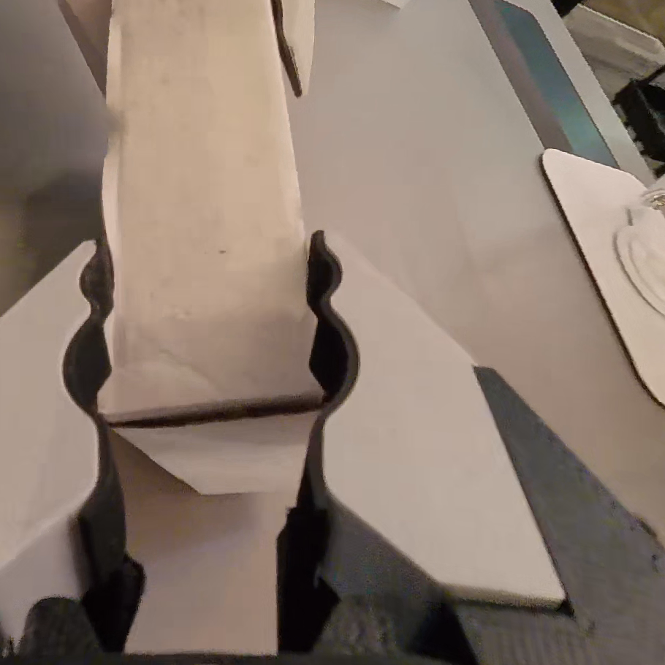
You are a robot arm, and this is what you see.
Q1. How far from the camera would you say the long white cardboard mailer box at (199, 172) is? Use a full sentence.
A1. The estimated depth of the long white cardboard mailer box at (199, 172) from the camera is 5.8 inches.

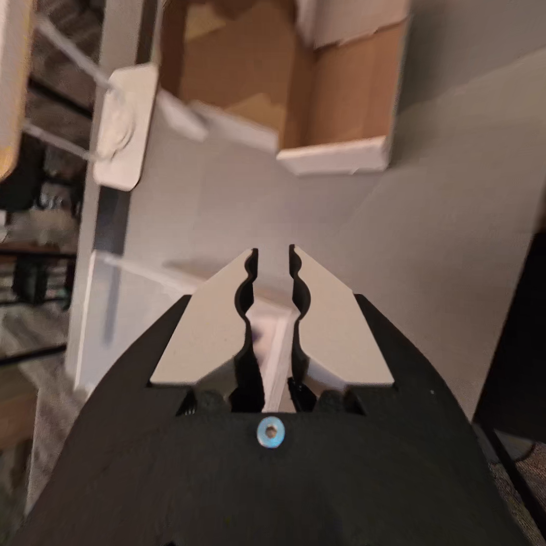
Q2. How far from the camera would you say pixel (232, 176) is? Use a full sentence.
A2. The estimated depth of pixel (232, 176) from the camera is 13.3 inches.

